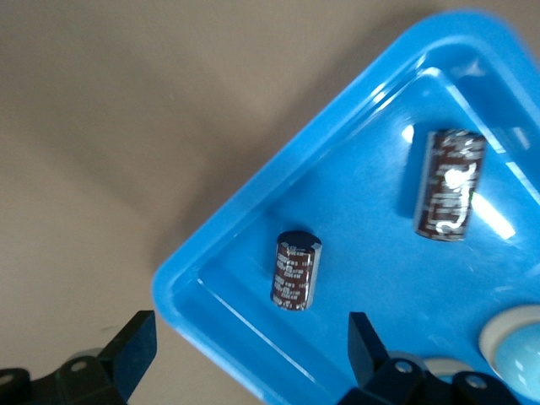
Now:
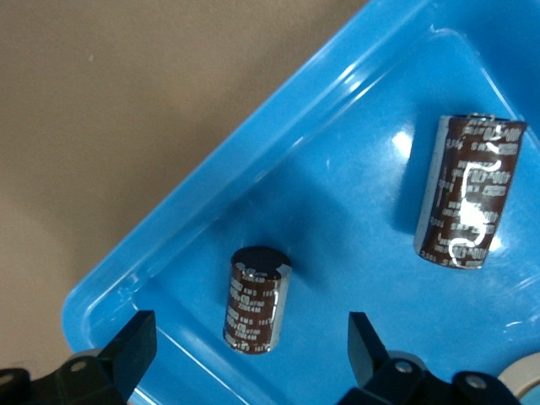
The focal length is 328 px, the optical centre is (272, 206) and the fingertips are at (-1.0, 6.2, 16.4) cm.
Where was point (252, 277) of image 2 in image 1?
[294, 251]
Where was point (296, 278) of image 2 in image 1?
[324, 253]
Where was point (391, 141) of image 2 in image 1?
[394, 149]
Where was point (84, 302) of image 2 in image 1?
[166, 278]
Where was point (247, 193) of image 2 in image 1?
[287, 192]
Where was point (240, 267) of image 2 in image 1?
[284, 245]
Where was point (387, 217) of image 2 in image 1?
[392, 206]
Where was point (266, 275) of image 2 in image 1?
[304, 250]
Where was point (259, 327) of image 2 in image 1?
[299, 289]
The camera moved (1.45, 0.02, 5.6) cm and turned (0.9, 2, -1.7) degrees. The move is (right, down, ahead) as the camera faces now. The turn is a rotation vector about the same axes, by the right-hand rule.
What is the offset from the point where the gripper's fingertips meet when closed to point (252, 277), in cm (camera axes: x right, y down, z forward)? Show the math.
Match in image 1: (294, 251)
Lens distortion: small
Corrected for the turn = (294, 251) rotated by (-0.9, -2, 1.7) degrees = (281, 257)
Disparity in x = 281 - 252 = 29 px
Pixels from centre = 281 - 272 = 9 px
Depth = (focal length × move right - pixels from centre × move ahead) / disparity = (328 × 1.45 - 9 × 5.6) / 29 = (475.6 - 50.4) / 29 = 425.2 / 29 = 14.7 cm
Right of the camera = (x - centre x) × depth / focal length = (252 - 272) × 14.7 / 328 = -0.9 cm
Down from the camera = (y - centre y) × depth / focal length = (277 - 206) × 14.7 / 328 = 3.2 cm
From the fingertips = (right, down, depth) - fingertips = (-0.9, 3.2, 14.7) - (-1.0, 6.2, 16.4) = (0.1, -3.0, -1.7) cm
Between the fingers? no
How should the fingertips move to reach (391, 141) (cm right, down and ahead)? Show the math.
Match in image 1: (394, 149)
Lens distortion: small, but the point shifts too little to triangulate reliably
Estimated depth ≈ 14.8 cm
Right of the camera = (x - centre x) × depth / focal length = (391 - 272) × 14.8 / 328 = 5.4 cm
Down from the camera = (y - centre y) × depth / focal length = (141 - 206) × 14.8 / 328 = -2.9 cm
From the fingertips = (right, down, depth) - fingertips = (5.4, -2.9, 14.8) - (-1.0, 6.2, 16.4) = (6.4, -9.1, -1.6) cm
Between the fingers? no
